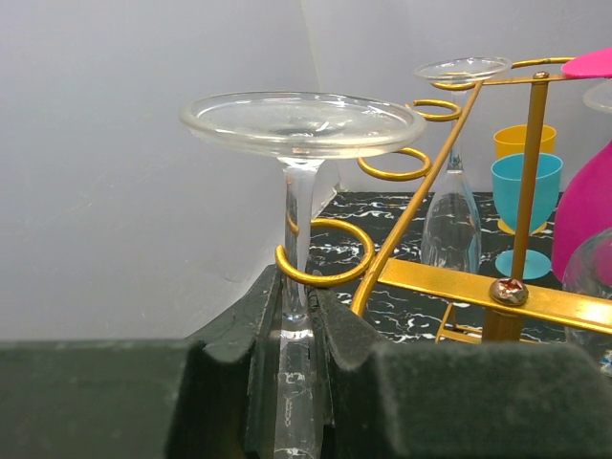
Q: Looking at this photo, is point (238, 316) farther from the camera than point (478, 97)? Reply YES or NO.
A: NO
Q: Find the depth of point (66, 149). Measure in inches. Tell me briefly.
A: 18.2 in.
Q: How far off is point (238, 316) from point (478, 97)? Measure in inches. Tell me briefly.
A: About 31.2 in, straight-line.
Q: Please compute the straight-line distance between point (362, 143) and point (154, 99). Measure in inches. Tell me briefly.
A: roughly 21.4 in
